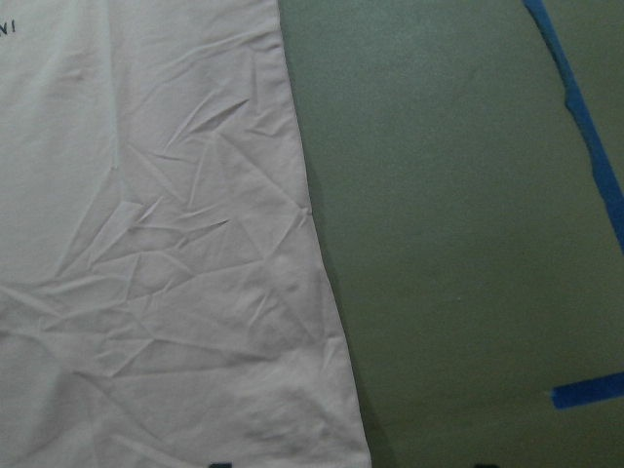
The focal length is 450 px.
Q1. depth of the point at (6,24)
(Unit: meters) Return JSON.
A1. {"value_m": 0.309}

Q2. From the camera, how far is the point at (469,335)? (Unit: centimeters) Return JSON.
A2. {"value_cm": 22.5}

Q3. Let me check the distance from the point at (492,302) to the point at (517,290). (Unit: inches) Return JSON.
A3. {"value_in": 0.5}

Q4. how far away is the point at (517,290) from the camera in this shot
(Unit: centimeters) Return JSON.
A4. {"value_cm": 22.6}

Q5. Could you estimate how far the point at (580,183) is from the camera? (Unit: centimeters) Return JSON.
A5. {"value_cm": 23.1}

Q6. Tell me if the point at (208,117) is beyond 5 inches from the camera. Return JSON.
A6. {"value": true}

